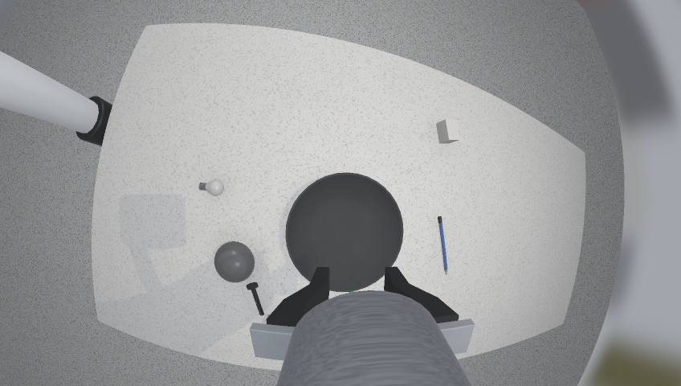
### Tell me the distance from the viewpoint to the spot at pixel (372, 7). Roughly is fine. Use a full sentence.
The range from the camera to the spot at pixel (372, 7) is 46 in.

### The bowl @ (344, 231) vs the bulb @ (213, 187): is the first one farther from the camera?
yes

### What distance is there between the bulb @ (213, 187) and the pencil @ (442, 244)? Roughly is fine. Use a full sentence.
Measured point to point, the bulb @ (213, 187) and the pencil @ (442, 244) are 16 in apart.

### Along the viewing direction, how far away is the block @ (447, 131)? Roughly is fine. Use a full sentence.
The camera sees the block @ (447, 131) at a depth of 16 in.

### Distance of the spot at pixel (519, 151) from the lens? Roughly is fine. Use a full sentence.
Measured from the camera, the spot at pixel (519, 151) is 20 in away.

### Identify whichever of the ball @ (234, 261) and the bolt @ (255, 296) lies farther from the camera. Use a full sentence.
From the camera's viewpoint, the farther of the ball @ (234, 261) and the bolt @ (255, 296) is the bolt.

